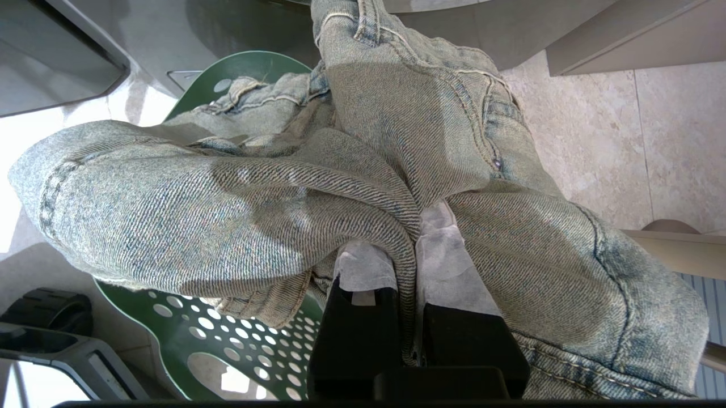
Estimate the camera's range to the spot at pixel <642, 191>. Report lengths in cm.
Somewhere near 80.7 cm.
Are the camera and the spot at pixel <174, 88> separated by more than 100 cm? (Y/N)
N
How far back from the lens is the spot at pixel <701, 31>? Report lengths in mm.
Roughly 560 mm.
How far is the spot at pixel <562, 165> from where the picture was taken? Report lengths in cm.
Somewhere near 77.0 cm.
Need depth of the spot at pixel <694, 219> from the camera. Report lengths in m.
It's about 0.830 m away.
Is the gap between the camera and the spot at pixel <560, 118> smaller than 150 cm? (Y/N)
Y
